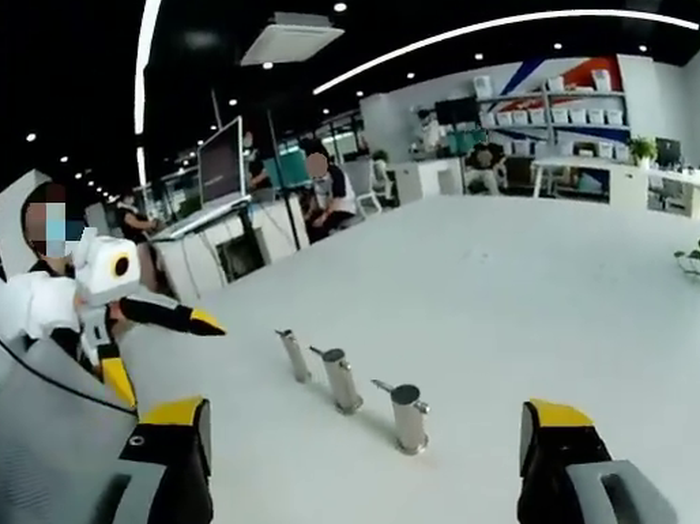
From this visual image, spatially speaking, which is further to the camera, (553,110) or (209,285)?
(553,110)

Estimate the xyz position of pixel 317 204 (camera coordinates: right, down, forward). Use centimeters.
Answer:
(-28.5, -51.3, 255.2)

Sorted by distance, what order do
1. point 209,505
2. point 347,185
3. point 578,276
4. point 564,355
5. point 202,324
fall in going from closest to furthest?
1. point 209,505
2. point 564,355
3. point 202,324
4. point 578,276
5. point 347,185

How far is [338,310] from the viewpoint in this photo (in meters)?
0.428

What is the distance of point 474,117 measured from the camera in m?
3.321

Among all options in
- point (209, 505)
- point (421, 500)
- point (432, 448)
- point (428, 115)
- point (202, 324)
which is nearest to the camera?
point (209, 505)

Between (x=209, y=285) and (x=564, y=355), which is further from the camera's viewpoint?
(x=209, y=285)

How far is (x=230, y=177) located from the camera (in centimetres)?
78.4

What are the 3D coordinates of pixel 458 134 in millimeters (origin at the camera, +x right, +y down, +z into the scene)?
(1518, -1825, 3617)

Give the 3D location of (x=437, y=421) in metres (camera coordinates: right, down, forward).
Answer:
(0.074, 0.132, 0.208)

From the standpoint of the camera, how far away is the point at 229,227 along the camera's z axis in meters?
1.933

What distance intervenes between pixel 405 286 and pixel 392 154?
18.463 ft

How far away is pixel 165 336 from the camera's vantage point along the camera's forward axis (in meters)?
0.458

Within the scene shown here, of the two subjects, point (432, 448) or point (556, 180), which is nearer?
point (432, 448)

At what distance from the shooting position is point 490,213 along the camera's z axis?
0.775 meters

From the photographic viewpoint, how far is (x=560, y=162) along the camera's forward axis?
7.396 feet

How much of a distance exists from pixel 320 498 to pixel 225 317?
392mm

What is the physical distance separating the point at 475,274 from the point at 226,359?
0.401 m

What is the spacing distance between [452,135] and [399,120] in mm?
2042

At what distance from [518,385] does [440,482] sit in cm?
11.8

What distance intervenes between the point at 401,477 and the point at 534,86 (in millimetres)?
5683

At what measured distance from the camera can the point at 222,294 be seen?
0.603 meters

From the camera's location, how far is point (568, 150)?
11.654 feet
